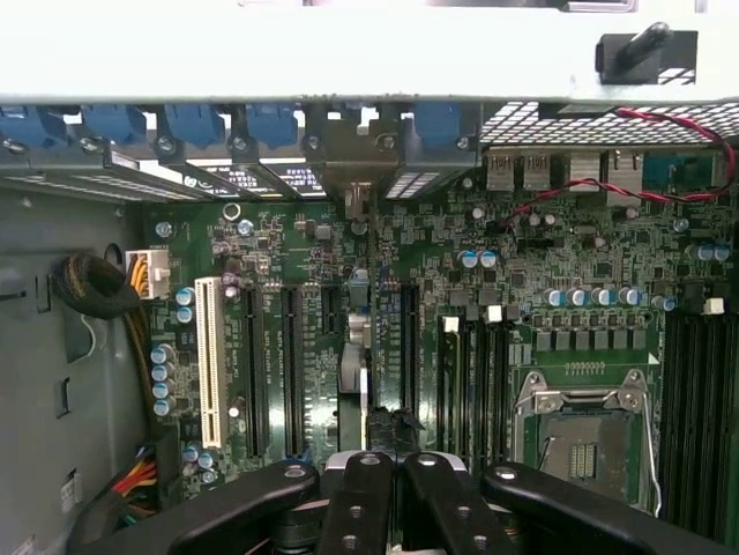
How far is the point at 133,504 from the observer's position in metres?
0.20

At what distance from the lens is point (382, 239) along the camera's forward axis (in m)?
0.24

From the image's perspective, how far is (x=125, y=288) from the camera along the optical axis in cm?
19.4

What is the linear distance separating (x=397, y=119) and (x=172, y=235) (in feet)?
0.51

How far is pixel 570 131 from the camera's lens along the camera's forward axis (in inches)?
6.82

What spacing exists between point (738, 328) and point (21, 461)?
1.092ft

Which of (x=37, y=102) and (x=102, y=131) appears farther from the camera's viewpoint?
(x=102, y=131)

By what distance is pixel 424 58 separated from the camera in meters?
0.08

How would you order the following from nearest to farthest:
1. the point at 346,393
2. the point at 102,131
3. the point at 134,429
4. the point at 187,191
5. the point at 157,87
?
the point at 157,87 → the point at 102,131 → the point at 346,393 → the point at 187,191 → the point at 134,429

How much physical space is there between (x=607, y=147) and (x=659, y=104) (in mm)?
124

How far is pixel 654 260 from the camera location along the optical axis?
0.790 feet

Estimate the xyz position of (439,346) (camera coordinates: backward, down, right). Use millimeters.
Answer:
(-240, 33, 37)

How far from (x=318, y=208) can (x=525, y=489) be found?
17.1 cm

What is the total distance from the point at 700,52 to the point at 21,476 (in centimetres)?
22.7

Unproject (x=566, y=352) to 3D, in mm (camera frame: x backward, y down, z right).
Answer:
(-243, 37, 106)

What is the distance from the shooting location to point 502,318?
225mm

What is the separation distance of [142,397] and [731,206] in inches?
13.01

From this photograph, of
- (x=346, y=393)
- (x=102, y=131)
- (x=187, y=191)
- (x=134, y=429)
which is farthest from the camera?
(x=134, y=429)

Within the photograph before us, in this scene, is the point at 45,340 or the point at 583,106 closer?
the point at 583,106

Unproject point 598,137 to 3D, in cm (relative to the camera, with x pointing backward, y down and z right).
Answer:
(-18.7, -6.0, 9.5)

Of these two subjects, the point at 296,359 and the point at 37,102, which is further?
the point at 296,359

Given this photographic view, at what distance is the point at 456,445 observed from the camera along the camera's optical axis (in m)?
0.24

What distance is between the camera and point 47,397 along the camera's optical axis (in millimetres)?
171
